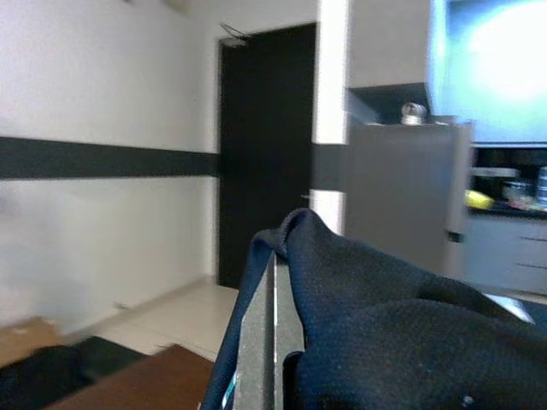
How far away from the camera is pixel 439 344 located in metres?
0.07

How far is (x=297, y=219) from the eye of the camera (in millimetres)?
116

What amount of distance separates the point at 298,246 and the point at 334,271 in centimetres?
1.4

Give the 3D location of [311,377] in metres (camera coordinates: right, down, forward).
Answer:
(0.007, 0.033, 0.064)

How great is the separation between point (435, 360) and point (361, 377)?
0.01 metres

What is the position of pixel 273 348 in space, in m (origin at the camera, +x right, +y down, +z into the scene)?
(0.000, 0.030, 0.071)

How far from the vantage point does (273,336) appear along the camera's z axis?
7.4cm

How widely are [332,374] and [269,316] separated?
2.2 cm

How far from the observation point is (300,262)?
0.09 meters

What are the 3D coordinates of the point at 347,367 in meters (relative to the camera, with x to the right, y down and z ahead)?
(0.013, 0.030, 0.063)

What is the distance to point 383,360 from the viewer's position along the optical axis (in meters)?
0.06

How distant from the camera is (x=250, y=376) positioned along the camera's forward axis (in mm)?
68

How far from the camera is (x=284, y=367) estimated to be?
0.220ft

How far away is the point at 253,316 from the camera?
82 mm

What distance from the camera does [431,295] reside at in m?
0.08

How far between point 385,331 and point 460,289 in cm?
3.9

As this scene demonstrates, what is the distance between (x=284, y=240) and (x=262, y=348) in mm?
38
